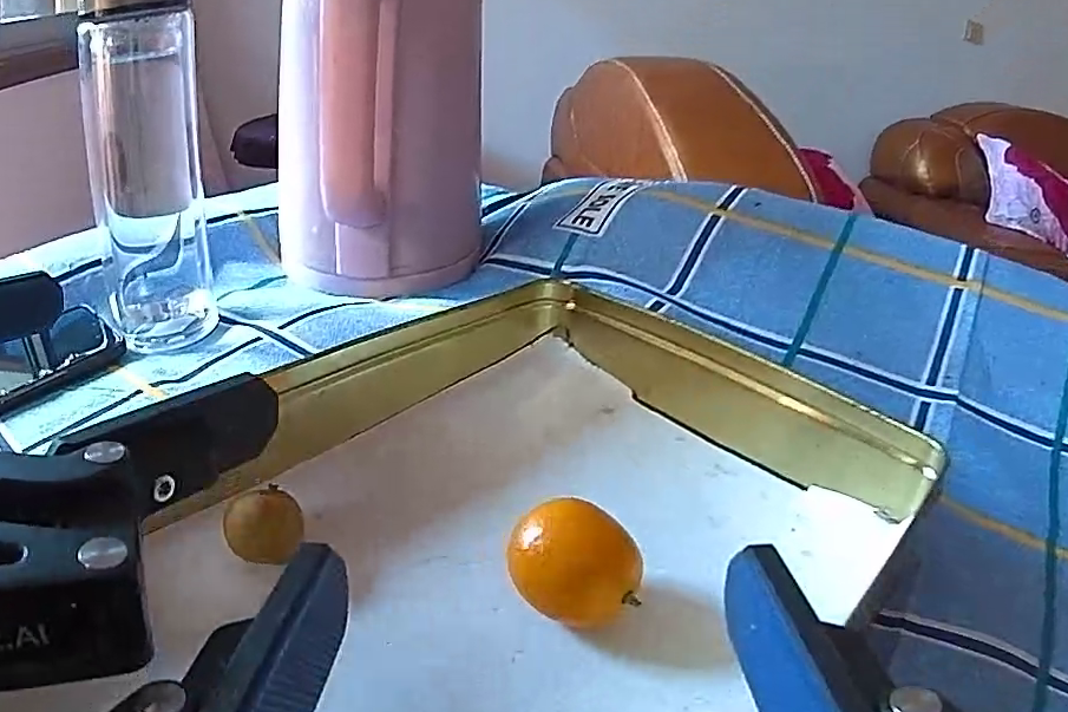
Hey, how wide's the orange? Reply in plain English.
Probably around 4.0 centimeters.
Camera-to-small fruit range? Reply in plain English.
I'd estimate 21.6 centimeters.
